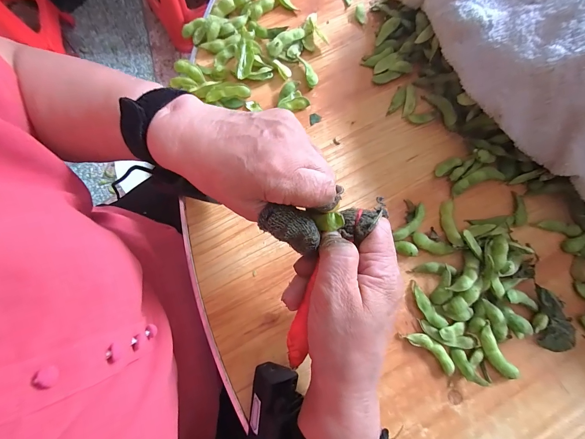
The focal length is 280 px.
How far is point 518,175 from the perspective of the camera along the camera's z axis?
290 mm

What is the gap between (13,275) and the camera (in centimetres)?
14.5

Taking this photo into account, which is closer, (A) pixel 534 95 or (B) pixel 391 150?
(A) pixel 534 95

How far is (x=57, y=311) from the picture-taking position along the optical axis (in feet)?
0.522

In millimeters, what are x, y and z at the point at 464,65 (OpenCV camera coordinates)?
(156, -140, 256)

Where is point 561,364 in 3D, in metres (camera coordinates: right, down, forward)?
(0.249, 0.134, 0.259)

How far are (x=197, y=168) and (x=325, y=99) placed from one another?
7.51 inches

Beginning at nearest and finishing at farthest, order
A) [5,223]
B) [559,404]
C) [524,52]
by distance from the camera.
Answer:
[5,223] → [524,52] → [559,404]

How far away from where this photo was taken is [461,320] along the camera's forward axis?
0.262m

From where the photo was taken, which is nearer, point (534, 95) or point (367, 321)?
point (367, 321)

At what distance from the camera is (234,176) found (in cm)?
18.1

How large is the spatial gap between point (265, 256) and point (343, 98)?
19.8 centimetres

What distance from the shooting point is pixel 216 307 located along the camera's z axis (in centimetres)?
27.0

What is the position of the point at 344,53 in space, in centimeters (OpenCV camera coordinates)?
(6.1, -19.5, 33.0)

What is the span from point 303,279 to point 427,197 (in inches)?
6.68

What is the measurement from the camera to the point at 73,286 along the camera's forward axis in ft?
0.546

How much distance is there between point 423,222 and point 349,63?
0.662ft

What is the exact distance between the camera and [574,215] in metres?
0.282

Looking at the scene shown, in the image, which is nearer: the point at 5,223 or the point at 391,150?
the point at 5,223

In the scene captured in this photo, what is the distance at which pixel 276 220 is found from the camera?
0.648 ft

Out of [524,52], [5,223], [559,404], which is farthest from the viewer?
[559,404]

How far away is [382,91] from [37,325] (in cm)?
35.6

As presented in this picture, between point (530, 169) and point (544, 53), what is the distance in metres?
0.112
